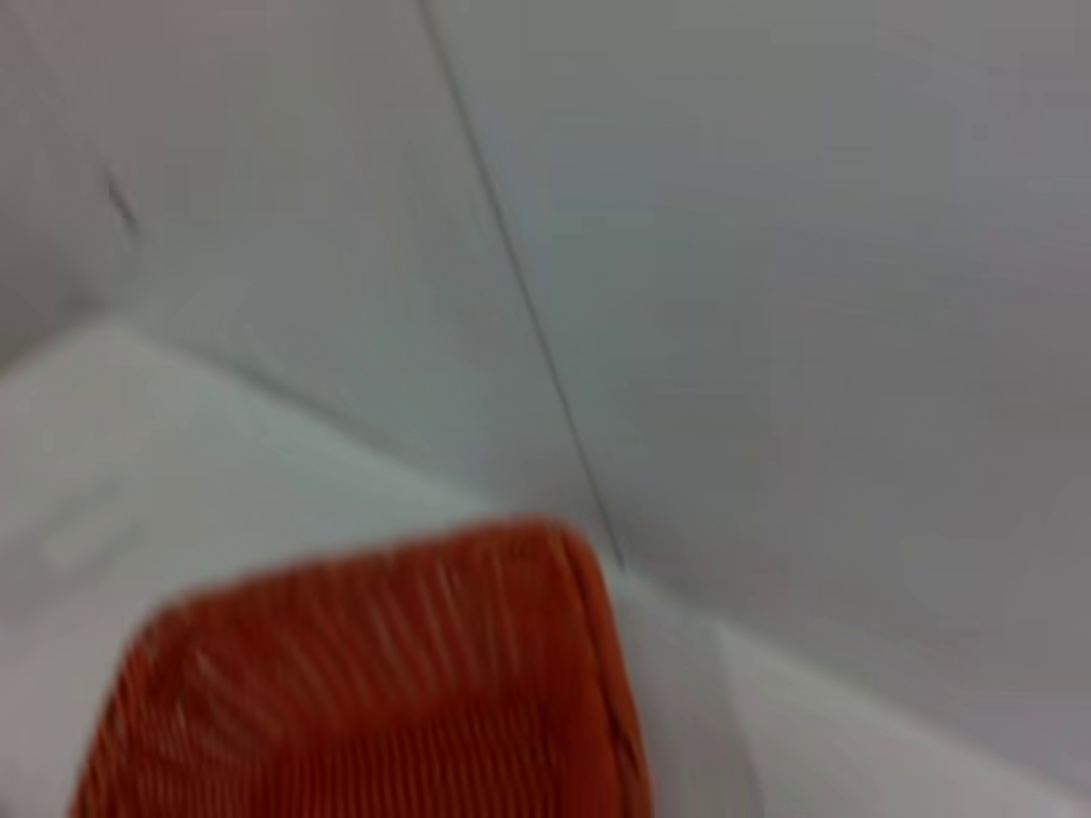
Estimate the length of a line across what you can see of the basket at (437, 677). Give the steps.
True span ≈ 19.6 cm
Edge pixels: (121, 669), (623, 669)
Span in the image = 623 - 121 = 502 px
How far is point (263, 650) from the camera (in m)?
0.439
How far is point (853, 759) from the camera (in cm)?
40.7
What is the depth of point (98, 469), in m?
0.674
